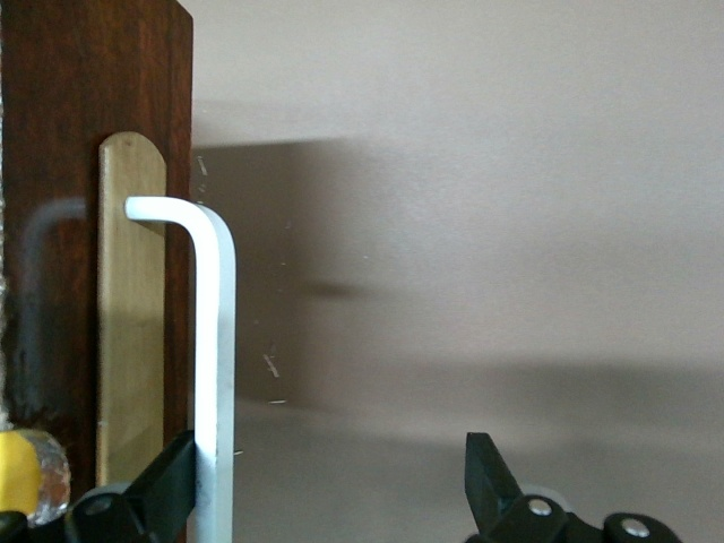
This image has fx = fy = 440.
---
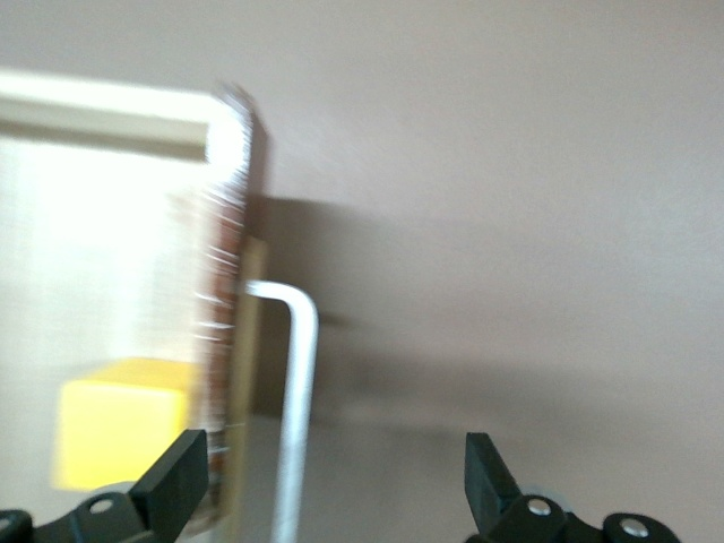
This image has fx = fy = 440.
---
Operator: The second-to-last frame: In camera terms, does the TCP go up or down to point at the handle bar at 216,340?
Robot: up
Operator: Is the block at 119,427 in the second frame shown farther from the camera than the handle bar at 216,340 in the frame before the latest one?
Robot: yes
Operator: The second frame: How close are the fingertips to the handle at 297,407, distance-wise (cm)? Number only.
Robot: 8.1
